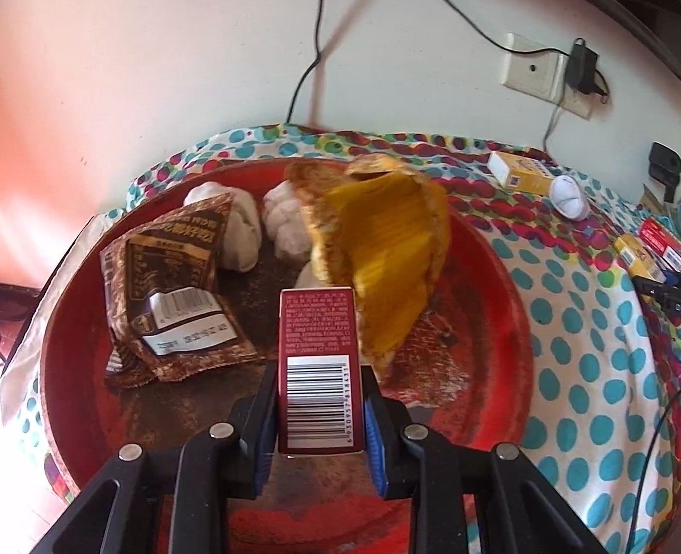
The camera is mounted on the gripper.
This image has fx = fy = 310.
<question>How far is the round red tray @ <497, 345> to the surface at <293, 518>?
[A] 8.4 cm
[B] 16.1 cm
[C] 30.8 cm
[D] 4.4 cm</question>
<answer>[B]</answer>
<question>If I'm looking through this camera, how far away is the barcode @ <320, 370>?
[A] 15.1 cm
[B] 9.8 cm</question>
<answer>[B]</answer>
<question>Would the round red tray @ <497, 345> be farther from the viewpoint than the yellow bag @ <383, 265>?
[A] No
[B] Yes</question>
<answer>[B]</answer>
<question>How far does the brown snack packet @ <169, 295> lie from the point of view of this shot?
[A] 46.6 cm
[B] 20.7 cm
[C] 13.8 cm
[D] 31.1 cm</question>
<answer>[C]</answer>
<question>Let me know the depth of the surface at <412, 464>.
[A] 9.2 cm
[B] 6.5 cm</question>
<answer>[B]</answer>
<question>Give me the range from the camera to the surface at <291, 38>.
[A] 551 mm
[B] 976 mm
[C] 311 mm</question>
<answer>[C]</answer>
